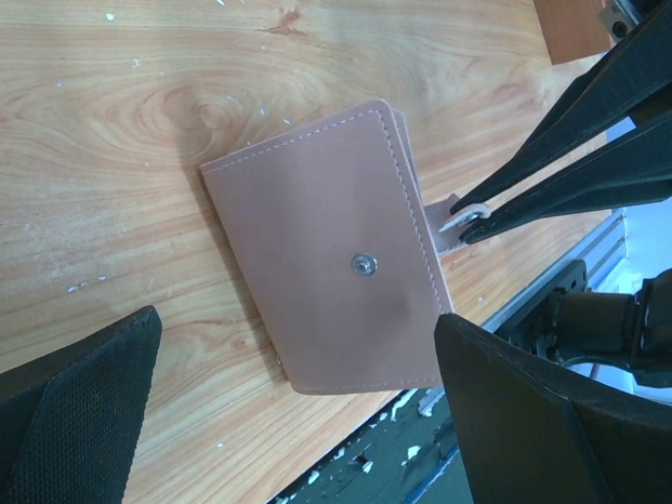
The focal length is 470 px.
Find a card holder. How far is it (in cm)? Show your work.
Pixel: (336, 246)
Edges: (302, 128), (406, 388)
Size in the image = √((406 - 302)² + (388 - 128)²) = 280 px
Actual size ≈ 10.3 cm
Depth = focal length × actual size / size in the image = 470 × 10.3 / 280 = 17.3 cm
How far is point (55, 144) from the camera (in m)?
0.15
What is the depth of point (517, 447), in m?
0.10
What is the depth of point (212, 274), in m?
0.19
